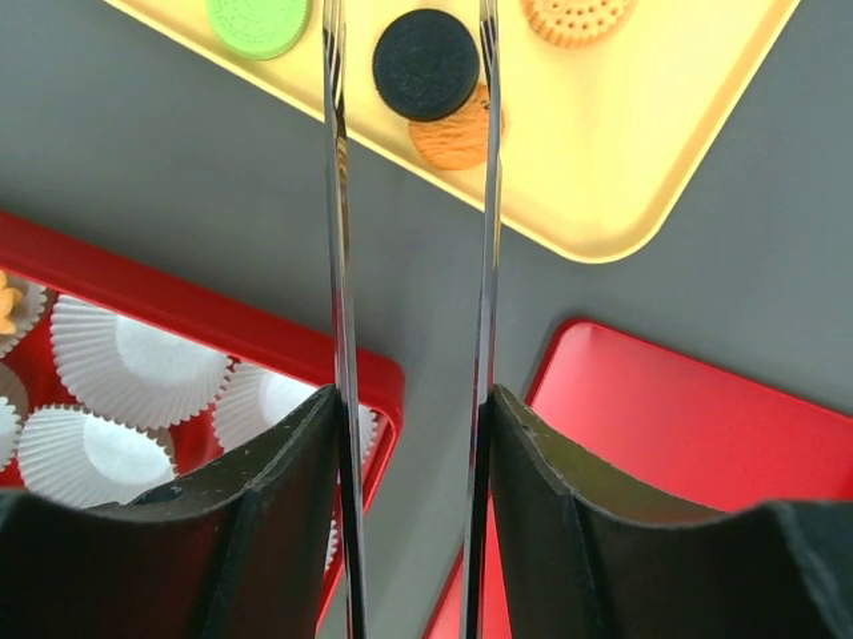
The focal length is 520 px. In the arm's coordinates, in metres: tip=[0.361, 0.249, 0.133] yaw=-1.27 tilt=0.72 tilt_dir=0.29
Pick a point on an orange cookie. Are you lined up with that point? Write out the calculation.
Orange cookie: pixel (451, 143)
Going straight down, the gripper lands at: (414, 329)
Gap right in the image: about 0.017 m
Gap up in the image: about 0.087 m
Image right, in the arm's axes = (cos(yaw), sin(yaw)) = (cos(-1.27), sin(-1.27)) = (0.296, -0.955)
Image up, in the arm's axes = (-sin(yaw), cos(yaw)) = (0.955, 0.296)
Move = gap right * image right + gap up * image up = 0.017 * (0.296, -0.955) + 0.087 * (0.955, 0.296) = (0.088, 0.010) m
Target = tip + move = (0.361, 0.249) + (0.088, 0.010) = (0.449, 0.259) m
Distance to move = sqrt(0.088^2 + 0.010^2) = 0.089 m
Lined up (within 0.02 m)? 0.089 >= 0.02, so no
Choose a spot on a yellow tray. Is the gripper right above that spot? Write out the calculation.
Yellow tray: pixel (615, 120)
Going straight down, the gripper lands at: (414, 329)
Gap right in the image: about 0.093 m
Gap up in the image: about 0.100 m
Image right, in the arm's axes = (cos(yaw), sin(yaw)) = (cos(-1.27), sin(-1.27)) = (0.296, -0.955)
Image up, in the arm's axes = (-sin(yaw), cos(yaw)) = (0.955, 0.296)
Move = gap right * image right + gap up * image up = 0.093 * (0.296, -0.955) + 0.100 * (0.955, 0.296) = (0.123, -0.059) m
Target = tip + move = (0.361, 0.249) + (0.123, -0.059) = (0.484, 0.190) m
Distance to move = sqrt(0.123^2 + (-0.059)^2) = 0.136 m
Lined up (within 0.02 m)? 0.136 >= 0.02, so no
